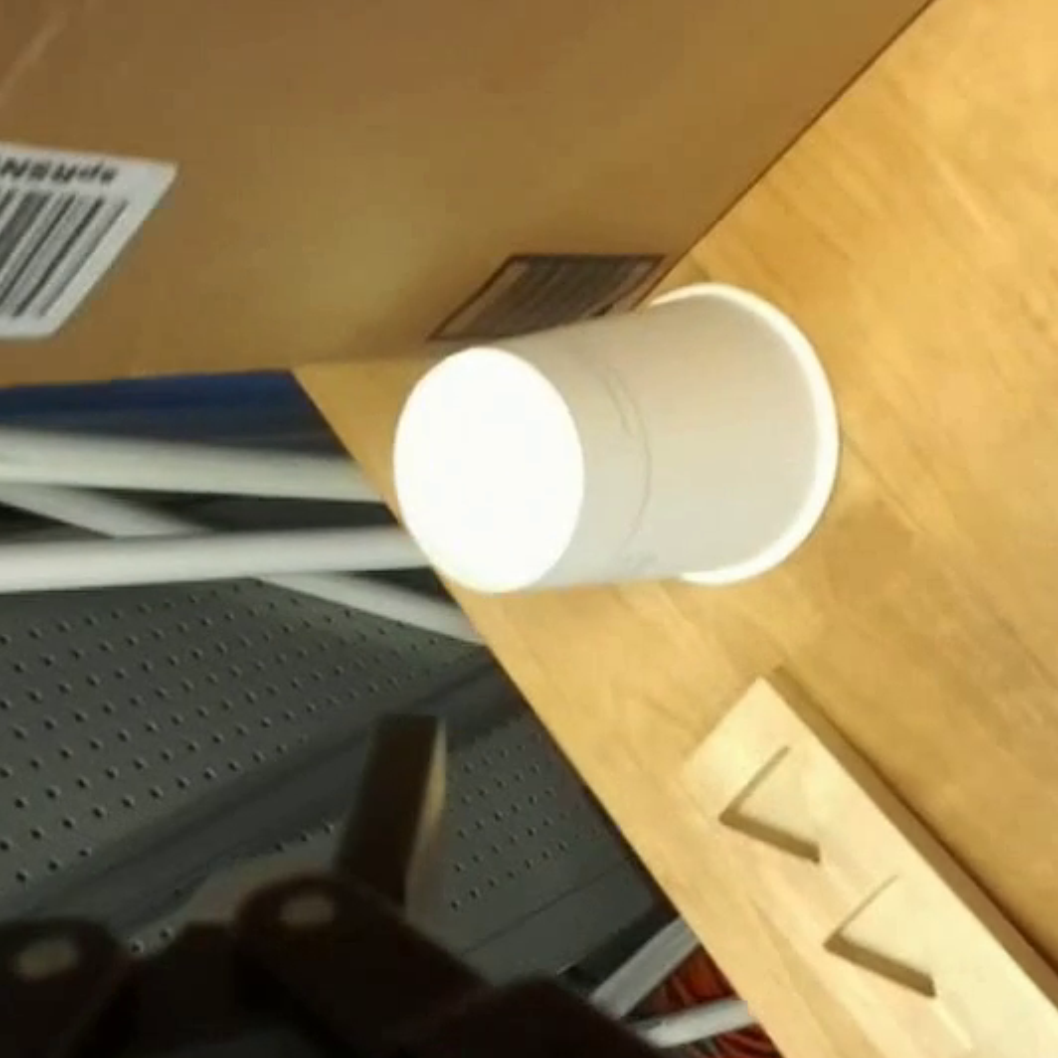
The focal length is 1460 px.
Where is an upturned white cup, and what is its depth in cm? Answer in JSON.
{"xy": [637, 438], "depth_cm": 35.9}
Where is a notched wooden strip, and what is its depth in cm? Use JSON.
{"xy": [905, 903], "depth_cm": 41.7}
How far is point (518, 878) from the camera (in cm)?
121.4
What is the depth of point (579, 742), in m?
0.496
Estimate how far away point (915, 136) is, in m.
0.394
